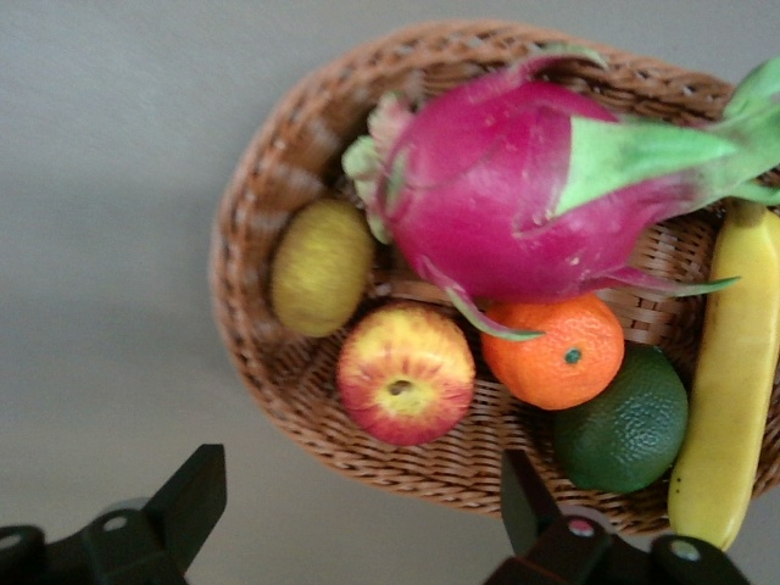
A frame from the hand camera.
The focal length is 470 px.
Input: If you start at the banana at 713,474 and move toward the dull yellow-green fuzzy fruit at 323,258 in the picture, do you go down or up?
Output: up
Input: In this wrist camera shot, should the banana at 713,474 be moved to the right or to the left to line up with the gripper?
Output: left
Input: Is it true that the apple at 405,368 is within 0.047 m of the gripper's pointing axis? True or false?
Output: True
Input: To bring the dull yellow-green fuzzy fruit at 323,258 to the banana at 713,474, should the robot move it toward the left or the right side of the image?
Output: right
